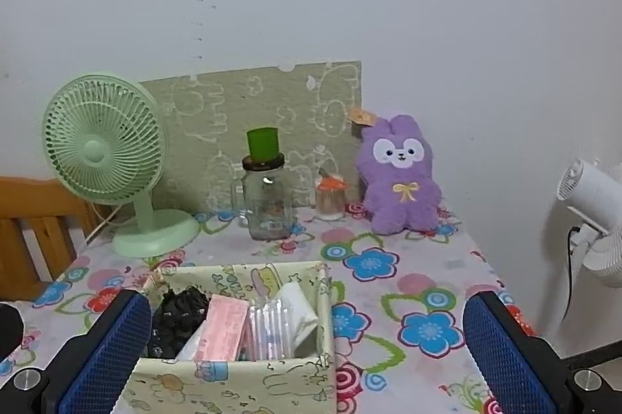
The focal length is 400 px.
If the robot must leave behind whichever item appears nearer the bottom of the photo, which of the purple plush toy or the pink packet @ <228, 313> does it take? The purple plush toy.
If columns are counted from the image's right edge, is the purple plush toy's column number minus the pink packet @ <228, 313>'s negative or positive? Negative.
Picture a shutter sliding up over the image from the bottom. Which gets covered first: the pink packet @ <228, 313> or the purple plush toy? The pink packet.
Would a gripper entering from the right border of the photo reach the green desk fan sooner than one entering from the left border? No.
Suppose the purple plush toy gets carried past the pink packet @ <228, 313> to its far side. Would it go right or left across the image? Left.
